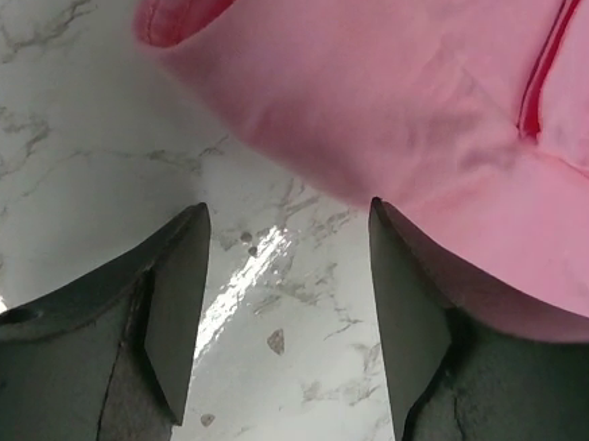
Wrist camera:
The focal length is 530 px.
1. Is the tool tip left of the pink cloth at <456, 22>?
Yes.
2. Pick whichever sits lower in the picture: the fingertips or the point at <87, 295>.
The point at <87, 295>.
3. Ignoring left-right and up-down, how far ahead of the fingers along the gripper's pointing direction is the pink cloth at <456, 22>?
6.5 centimeters.
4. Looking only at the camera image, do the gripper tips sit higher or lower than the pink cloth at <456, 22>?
Lower.
